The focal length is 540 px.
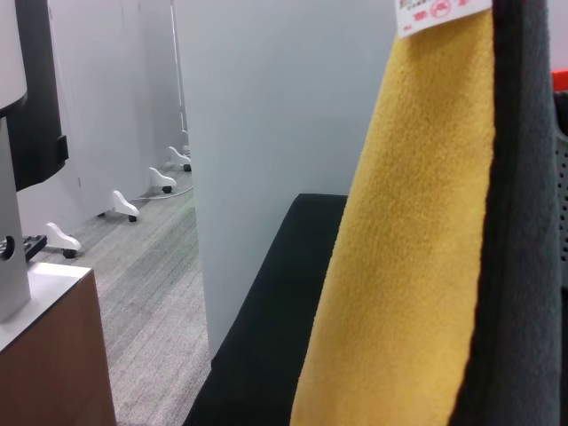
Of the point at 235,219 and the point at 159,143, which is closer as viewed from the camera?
the point at 235,219

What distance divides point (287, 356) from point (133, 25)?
7.492 ft

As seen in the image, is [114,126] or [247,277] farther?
[114,126]

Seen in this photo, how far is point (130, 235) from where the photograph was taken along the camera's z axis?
2233mm

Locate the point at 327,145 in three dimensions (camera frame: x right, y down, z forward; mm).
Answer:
(53, -99, 753)

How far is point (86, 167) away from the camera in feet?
7.09

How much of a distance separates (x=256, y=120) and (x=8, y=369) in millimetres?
509

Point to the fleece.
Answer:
(408, 231)

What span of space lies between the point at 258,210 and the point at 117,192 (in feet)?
5.56

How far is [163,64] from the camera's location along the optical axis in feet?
8.99

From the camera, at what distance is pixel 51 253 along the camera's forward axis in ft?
6.78

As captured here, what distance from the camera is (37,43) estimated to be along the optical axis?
88.2cm

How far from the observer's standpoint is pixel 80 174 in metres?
2.13

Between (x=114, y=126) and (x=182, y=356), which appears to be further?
(x=114, y=126)

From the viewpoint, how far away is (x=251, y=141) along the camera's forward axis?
2.536ft

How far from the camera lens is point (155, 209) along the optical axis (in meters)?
2.47

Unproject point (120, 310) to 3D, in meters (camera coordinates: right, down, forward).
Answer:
(-0.555, 0.311, 1.774)

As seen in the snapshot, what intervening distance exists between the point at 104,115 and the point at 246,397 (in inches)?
79.99
